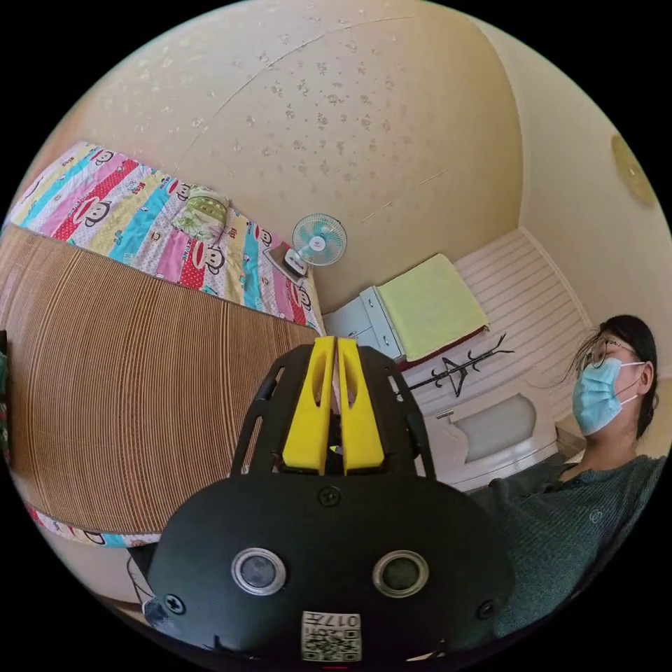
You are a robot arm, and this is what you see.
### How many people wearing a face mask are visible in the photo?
One person

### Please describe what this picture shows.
A fisheye view of a bedroom shows a bed with a brown woven mat and colourful patterned bedding, an electric fan, a cabinet with a yellow-green cover, a black rack, and a masked person beside a black gripper with yellow fingers.

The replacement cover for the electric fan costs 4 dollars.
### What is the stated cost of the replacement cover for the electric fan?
The stated cost of the replacement cover is 4 dollars.

### The coat rack at [458, 367] — depth? Roughly is fine.
approx. 2.2 m

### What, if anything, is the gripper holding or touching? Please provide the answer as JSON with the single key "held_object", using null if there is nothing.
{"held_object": null}

### How far is the small fan at [318, 241] located from the coat rack at [458, 367]? Roughly is fine.
approx. 2.1 m

